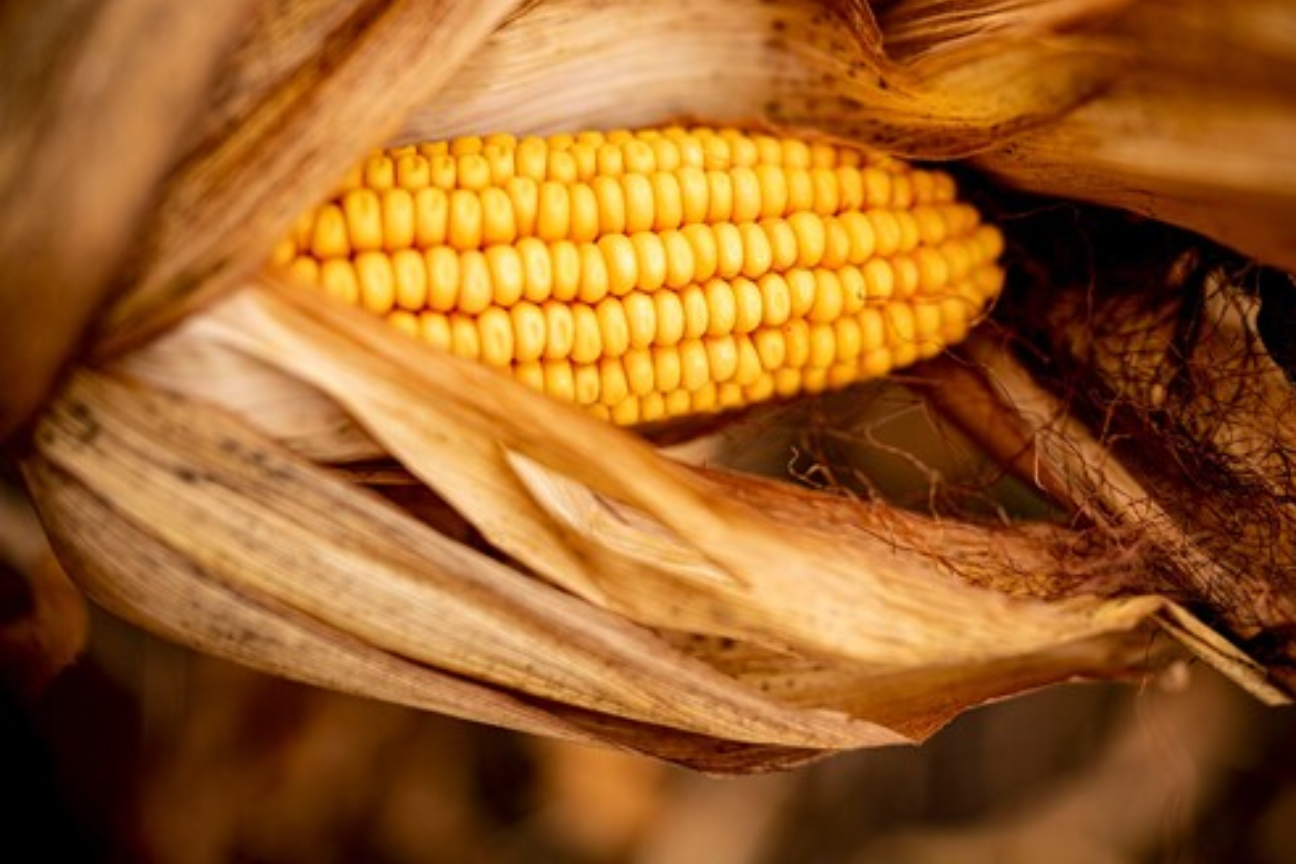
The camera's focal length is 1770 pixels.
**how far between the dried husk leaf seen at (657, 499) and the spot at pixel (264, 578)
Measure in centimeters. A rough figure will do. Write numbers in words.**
six centimetres

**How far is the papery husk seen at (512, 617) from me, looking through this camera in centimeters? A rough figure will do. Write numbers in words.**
twenty-seven centimetres

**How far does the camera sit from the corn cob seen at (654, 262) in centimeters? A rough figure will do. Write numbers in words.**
twenty-eight centimetres

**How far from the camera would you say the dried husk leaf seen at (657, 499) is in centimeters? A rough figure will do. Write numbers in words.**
twenty-seven centimetres

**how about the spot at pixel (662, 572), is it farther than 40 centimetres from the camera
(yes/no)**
no

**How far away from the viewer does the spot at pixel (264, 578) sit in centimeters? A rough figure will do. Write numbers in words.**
twenty-six centimetres

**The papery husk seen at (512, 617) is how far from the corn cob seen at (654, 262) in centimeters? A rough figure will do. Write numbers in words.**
six centimetres

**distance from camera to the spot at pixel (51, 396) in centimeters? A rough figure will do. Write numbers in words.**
twenty-five centimetres

